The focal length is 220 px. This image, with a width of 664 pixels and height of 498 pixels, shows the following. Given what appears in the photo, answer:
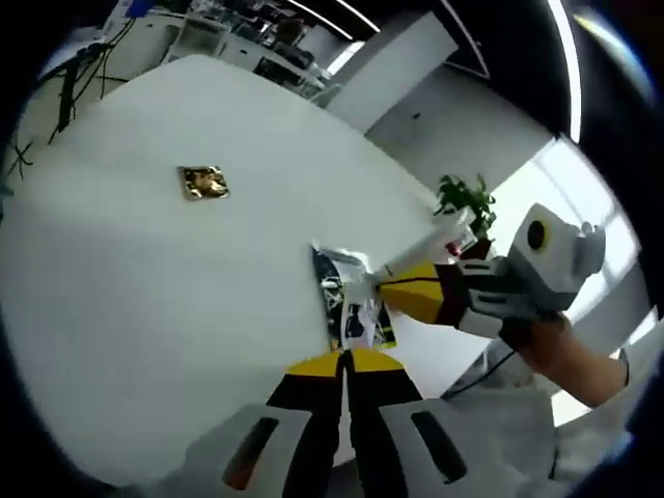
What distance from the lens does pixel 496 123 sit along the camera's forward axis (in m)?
1.967

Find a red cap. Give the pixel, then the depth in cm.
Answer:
[452, 248], 31.4 cm

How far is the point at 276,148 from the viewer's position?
1.311ft

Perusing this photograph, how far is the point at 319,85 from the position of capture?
6.357 feet

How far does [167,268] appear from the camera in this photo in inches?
6.01

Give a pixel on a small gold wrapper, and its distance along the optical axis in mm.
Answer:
(203,183), 230 mm

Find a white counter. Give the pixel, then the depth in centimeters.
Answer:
[156,270], 14.3 centimeters

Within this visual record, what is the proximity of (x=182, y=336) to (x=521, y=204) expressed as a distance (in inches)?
110.62

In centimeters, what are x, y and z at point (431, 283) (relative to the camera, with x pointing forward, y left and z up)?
(15.2, -7.0, -2.6)

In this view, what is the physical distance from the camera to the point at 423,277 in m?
0.160

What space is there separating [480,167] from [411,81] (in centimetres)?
148.4

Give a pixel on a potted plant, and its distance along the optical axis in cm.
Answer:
(469, 199), 88.6 cm

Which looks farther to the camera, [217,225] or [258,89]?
[258,89]

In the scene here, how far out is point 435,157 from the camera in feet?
8.659

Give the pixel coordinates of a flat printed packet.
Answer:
(353,306)

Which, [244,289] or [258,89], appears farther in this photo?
[258,89]

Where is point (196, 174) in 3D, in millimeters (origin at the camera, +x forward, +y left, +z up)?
(229, 180, 95)

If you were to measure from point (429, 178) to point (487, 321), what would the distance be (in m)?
2.994

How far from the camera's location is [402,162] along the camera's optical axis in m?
3.029

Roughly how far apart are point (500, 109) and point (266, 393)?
351.1cm

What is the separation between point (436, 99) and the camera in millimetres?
2622

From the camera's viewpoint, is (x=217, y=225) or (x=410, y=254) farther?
(x=410, y=254)
